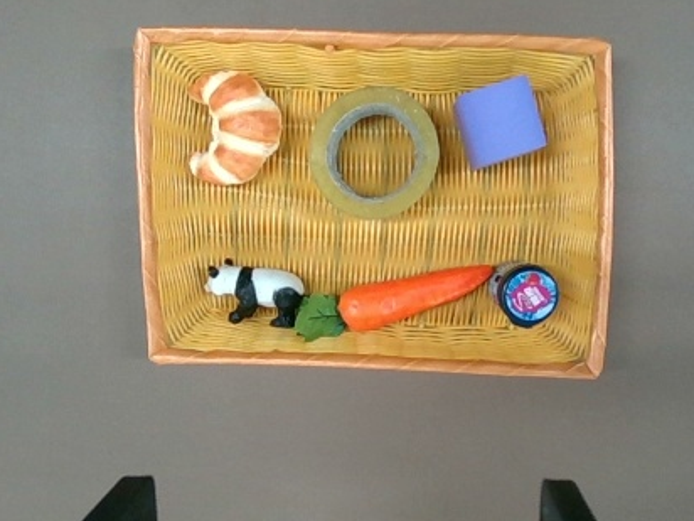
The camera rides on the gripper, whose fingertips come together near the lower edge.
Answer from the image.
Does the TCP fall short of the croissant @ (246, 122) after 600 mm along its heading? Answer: No.
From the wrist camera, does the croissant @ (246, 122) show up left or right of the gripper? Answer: That's left.
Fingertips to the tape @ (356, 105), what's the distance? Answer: Roughly 439 mm.
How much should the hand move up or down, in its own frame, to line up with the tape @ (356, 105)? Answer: The gripper's vertical error to the tape @ (356, 105), expressed in its own frame, is 168 mm up.
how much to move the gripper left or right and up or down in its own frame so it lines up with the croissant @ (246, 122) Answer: Go 112 mm to the left and 155 mm up.
